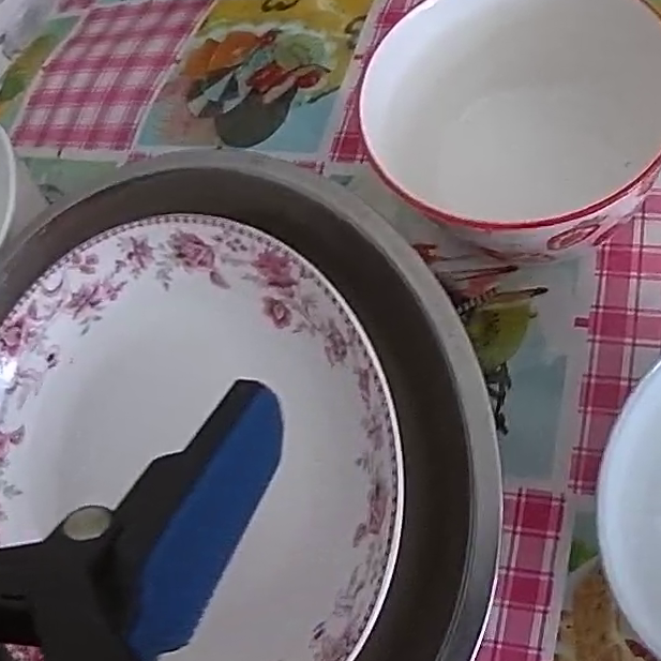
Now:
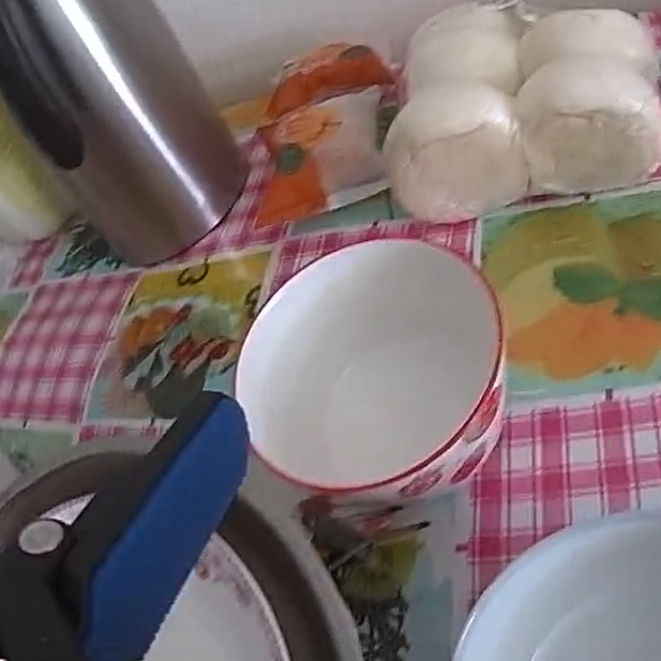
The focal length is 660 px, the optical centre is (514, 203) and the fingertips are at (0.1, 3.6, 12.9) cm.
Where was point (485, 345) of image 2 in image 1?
out of view
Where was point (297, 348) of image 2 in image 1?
[436, 67]
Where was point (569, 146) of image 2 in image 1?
out of view
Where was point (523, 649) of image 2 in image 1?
out of view
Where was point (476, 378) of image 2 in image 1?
out of view
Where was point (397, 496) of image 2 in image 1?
[541, 246]
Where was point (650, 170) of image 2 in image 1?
out of view
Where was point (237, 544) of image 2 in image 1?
[341, 281]
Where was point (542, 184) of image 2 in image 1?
out of view
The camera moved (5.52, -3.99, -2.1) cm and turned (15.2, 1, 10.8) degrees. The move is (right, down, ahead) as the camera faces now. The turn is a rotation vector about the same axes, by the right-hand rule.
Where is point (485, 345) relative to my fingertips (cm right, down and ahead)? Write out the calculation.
In image 1: out of view, so can't triangulate
Depth ≈ 26.3 cm
Right of the camera = (x − centre x) × depth ÷ focal length = (485 − 514) × 26.3 ÷ 660 = -1.2 cm
Down from the camera = (y − centre y) × depth ÷ focal length = (345 − 203) × 26.3 ÷ 660 = 5.7 cm
From the fingertips = (right, down, depth) − fingertips = (-1.2, 5.7, 26.3) − (0.1, 3.6, 12.9) = (-1.3, 2.1, 13.4) cm
Between the fingers? no
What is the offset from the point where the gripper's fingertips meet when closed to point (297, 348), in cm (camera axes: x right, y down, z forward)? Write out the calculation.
In image 1: (436, 67)
Lens distortion: too large to triangulate
Depth ≈ 27.8 cm
Right of the camera ≈ -9.7 cm
Down from the camera ≈ 6.5 cm
From the fingertips = (right, down, depth) − fingertips = (-9.7, 6.5, 27.8) − (0.1, 3.6, 12.9) = (-9.8, 2.9, 14.9) cm
Between the fingers? no
